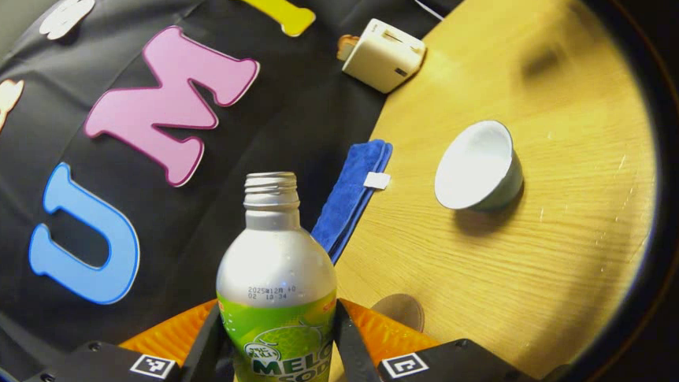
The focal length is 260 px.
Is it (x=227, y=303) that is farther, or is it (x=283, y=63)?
(x=283, y=63)

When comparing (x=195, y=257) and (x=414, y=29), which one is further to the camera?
(x=414, y=29)

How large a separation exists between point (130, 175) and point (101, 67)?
0.348 m

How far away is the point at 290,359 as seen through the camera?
0.093m

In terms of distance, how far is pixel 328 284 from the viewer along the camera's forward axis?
0.109 m

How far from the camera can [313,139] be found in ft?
1.862

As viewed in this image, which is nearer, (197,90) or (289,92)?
(197,90)

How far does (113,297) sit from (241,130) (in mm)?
530

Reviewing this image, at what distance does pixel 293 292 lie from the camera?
95mm

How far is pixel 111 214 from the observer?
0.352m

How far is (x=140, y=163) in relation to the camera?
0.388 metres

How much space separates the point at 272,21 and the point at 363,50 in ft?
0.870

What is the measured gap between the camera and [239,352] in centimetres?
9.4

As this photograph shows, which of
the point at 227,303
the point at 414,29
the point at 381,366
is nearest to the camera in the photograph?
the point at 381,366

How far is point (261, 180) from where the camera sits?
111 millimetres

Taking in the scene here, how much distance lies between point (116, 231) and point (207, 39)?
556 mm

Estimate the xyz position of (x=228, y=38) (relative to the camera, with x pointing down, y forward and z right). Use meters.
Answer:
(-0.431, 0.470, -0.247)

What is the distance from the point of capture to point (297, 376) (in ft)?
0.310

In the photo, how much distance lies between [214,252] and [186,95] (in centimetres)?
39.0

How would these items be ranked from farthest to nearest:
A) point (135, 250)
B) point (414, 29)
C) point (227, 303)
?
point (414, 29)
point (135, 250)
point (227, 303)

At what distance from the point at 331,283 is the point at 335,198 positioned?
1.507 feet

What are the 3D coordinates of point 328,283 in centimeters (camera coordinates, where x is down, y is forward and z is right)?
(4.9, 11.0, -0.3)

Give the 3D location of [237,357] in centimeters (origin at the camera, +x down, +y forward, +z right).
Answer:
(9.9, 9.6, -4.5)
